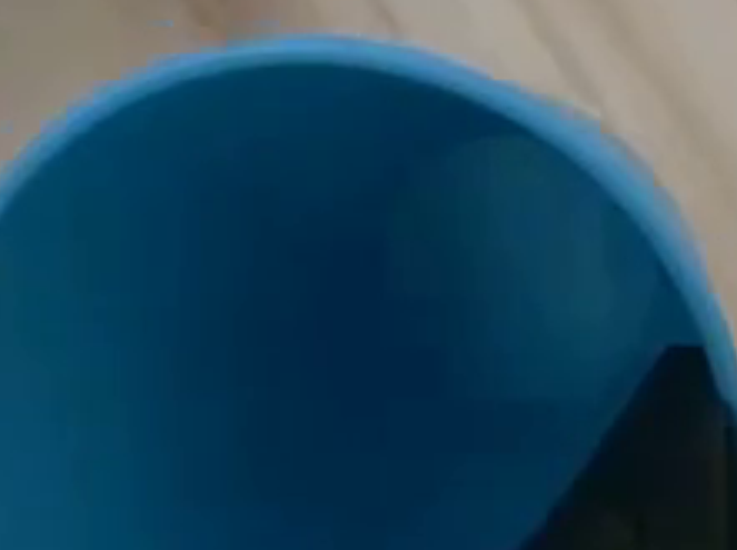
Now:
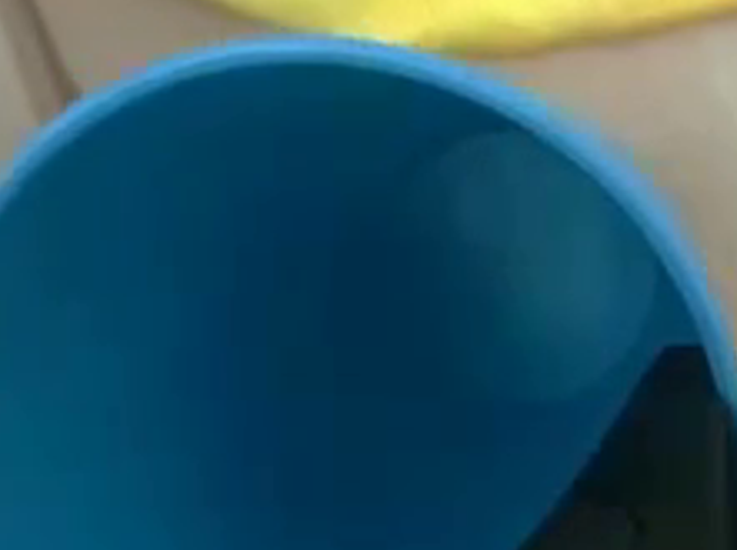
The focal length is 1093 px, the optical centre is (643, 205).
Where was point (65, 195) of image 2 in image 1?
on the gripper
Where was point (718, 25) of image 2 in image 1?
out of view
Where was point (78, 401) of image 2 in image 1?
on the gripper
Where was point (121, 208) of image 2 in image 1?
on the gripper
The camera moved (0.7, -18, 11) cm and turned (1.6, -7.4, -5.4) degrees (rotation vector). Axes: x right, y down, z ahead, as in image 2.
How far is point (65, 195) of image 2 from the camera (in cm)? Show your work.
Same point in image 1: it moves with the camera, so can't triangulate
Depth ≈ 10.4 cm
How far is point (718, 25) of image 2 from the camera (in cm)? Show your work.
Same point in image 1: out of view, so can't triangulate
Depth ≈ 22.9 cm
